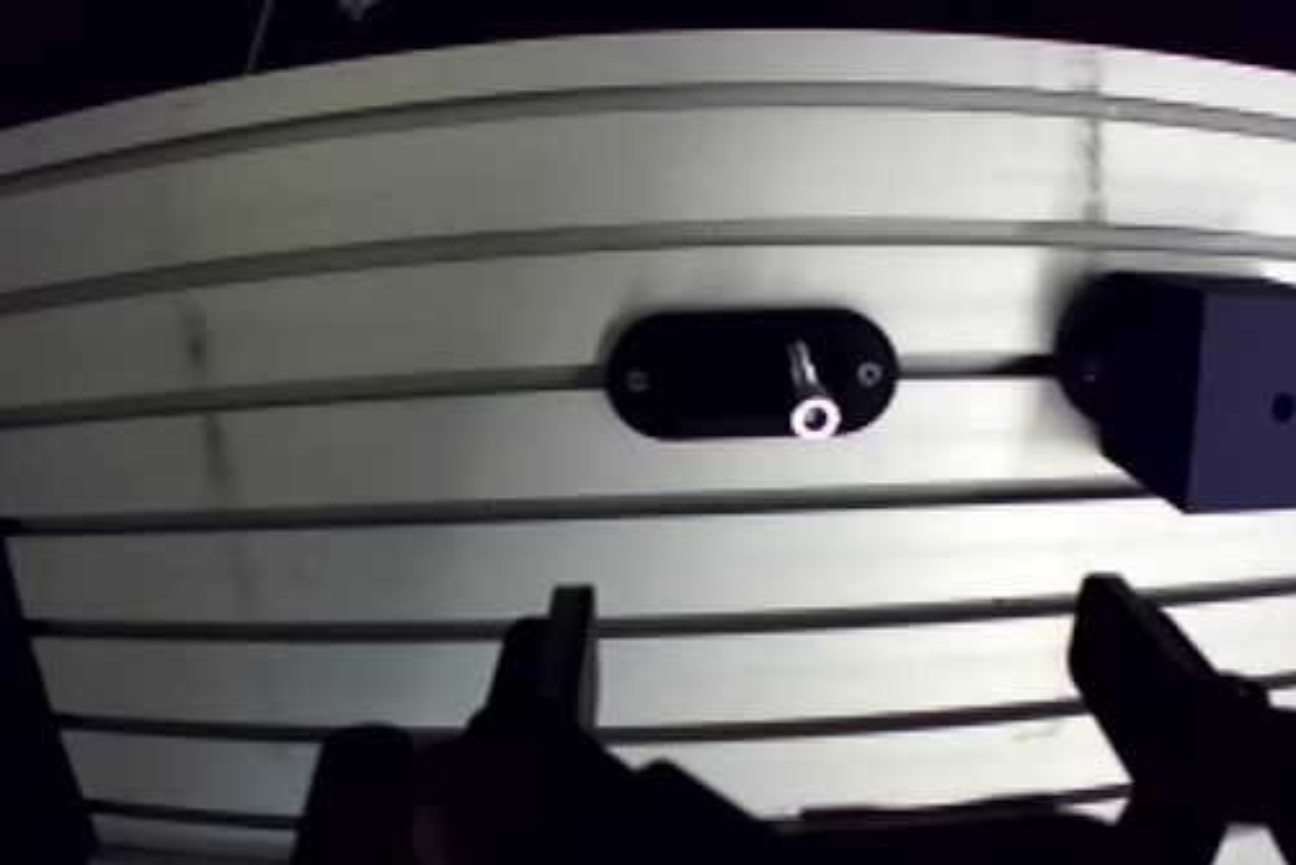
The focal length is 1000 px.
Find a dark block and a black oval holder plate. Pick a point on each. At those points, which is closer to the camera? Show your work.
Dark block: at (1212, 362), depth ~ 28.4 cm
Black oval holder plate: at (698, 365), depth ~ 34.2 cm
Compare the depths: 28.4 < 34.2
Closer: dark block
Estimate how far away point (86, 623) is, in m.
0.397
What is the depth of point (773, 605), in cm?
38.6
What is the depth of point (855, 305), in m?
0.350
